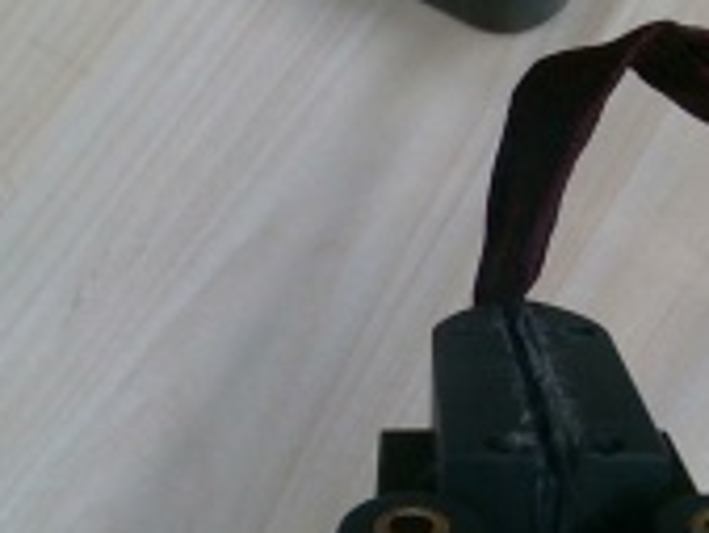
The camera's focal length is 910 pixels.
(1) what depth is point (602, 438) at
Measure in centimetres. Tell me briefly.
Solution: Looking through the camera, point (602, 438) is about 8.2 centimeters away.
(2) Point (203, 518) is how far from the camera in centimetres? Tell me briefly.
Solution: Looking through the camera, point (203, 518) is about 21.0 centimeters away.
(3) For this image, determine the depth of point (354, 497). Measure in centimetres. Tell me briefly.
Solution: The range from the camera to point (354, 497) is 20.8 centimeters.
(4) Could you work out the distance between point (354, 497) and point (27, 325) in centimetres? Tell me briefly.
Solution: The distance from point (354, 497) to point (27, 325) is 9.0 centimeters.
